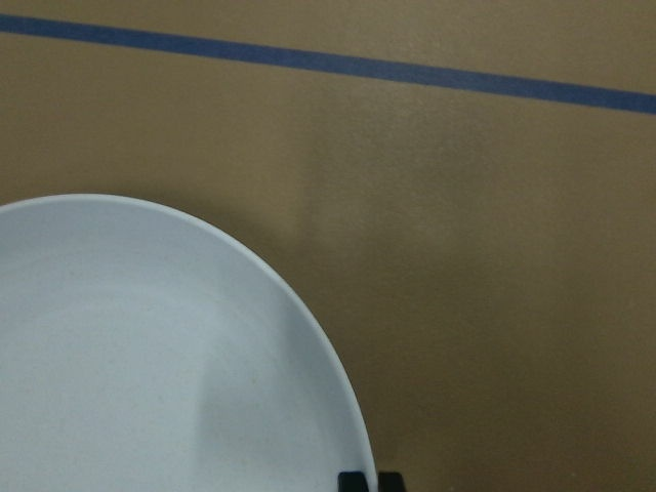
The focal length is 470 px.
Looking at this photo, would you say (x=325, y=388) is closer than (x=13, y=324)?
Yes

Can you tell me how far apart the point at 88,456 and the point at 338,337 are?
111 millimetres

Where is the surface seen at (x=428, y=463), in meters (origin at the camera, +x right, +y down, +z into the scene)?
(0.040, 0.088, 0.189)

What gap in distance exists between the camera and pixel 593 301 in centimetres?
19.8

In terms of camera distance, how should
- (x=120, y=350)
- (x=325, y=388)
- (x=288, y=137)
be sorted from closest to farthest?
1. (x=325, y=388)
2. (x=120, y=350)
3. (x=288, y=137)

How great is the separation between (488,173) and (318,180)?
0.249 feet

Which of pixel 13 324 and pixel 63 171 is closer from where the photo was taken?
pixel 13 324

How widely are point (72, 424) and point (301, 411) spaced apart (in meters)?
0.095

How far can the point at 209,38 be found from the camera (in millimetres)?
233

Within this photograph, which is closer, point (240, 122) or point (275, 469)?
point (275, 469)

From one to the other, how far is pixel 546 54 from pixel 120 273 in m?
0.213

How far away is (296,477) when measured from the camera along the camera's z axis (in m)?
0.179

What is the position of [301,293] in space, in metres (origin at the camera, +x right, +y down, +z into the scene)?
(-0.012, 0.021, 0.205)

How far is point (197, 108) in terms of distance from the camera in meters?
0.224

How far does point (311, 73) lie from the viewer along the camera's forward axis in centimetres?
22.5

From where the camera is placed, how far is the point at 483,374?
194 mm

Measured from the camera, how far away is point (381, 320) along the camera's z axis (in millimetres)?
201

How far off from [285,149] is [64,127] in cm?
10.8

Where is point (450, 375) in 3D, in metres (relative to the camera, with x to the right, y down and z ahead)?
(0.050, 0.054, 0.195)

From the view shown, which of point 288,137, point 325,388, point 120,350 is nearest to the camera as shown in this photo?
point 325,388

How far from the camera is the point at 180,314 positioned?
193 mm

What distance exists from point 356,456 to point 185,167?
144 mm

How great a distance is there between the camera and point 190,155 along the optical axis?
0.220m
